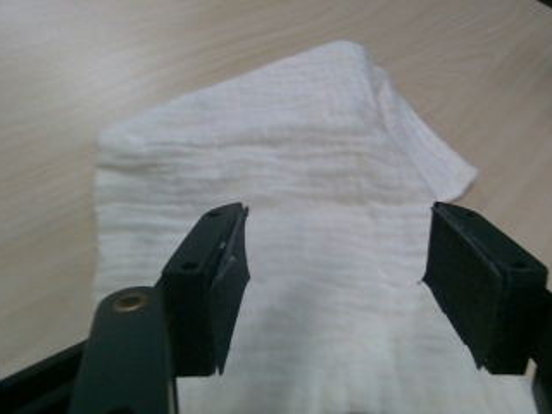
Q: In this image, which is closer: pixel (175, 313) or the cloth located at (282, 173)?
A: Pixel (175, 313) is in front.
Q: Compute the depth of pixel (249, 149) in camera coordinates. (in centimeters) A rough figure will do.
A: Maybe 23 centimeters.
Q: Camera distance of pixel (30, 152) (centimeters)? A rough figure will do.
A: It's about 21 centimeters away.
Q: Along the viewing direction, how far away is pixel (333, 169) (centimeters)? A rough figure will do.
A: Close to 23 centimeters.
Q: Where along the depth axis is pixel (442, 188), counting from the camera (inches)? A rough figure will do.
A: Approximately 9 inches.
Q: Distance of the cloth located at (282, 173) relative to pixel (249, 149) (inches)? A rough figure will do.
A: Approximately 1 inch.
